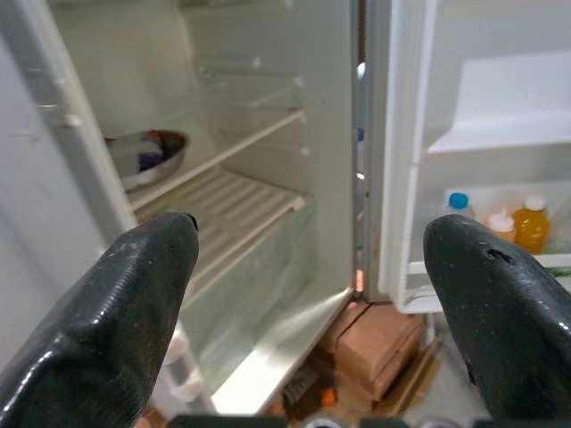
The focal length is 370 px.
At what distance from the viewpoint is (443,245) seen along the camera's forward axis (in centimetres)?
9.2

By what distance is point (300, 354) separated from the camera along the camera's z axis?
0.684 m

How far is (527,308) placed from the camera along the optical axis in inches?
2.51

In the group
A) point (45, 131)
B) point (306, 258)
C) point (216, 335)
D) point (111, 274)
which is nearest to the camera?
point (111, 274)

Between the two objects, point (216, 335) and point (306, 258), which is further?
point (306, 258)

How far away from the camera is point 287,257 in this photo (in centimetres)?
71.2

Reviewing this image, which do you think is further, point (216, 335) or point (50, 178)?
point (216, 335)

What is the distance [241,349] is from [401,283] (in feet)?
1.009

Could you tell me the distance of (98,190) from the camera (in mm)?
271

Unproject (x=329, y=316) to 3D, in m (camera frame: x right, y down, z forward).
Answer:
(0.084, 0.217, 0.758)

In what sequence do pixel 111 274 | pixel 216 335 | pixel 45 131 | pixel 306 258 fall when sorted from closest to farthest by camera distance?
pixel 111 274
pixel 45 131
pixel 216 335
pixel 306 258

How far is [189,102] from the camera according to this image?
71.7cm

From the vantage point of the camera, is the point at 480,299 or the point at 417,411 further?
the point at 417,411

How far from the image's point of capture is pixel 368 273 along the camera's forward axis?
757 millimetres

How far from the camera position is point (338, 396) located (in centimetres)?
84.2

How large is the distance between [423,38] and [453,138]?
0.164 m

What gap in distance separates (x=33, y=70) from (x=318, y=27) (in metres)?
0.415

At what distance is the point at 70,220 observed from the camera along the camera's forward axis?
29.7 cm

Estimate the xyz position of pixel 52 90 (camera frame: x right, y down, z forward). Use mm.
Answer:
(-150, -77, 230)

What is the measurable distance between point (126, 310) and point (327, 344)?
0.784 m

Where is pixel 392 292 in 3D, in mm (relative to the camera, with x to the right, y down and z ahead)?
(197, 153, 701)

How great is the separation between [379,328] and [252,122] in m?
0.516

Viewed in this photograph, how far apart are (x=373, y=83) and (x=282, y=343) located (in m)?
0.488
